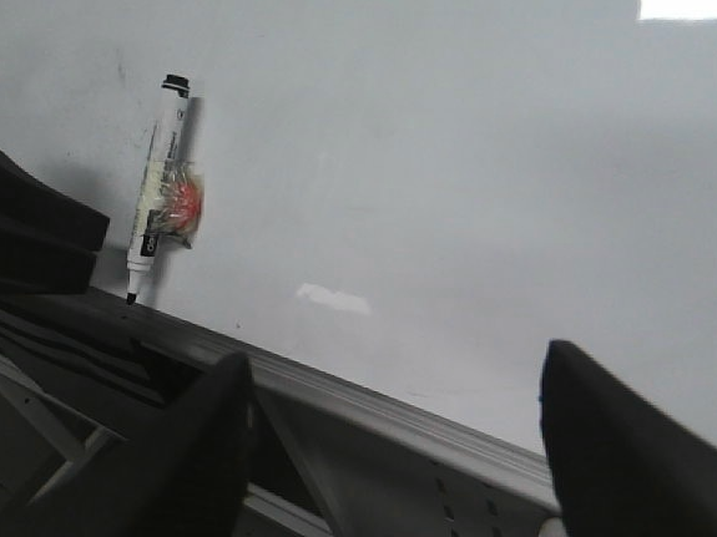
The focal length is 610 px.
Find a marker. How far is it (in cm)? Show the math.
Position in the image: (165, 141)
Edge pixels: (132, 303), (178, 77)
Span in pixels = sqrt((178 - 132)^2 + (303 - 77)^2) = 231 px
Physical span: about 14.6 cm
Distance from the camera = focal length * physical span / span in pixels = 610 * 14.6 / 231 = 38.6 cm
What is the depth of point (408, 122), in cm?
31.4
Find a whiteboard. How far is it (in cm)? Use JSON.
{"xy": [466, 166], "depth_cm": 29.7}
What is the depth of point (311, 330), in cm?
33.2
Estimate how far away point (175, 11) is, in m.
0.40
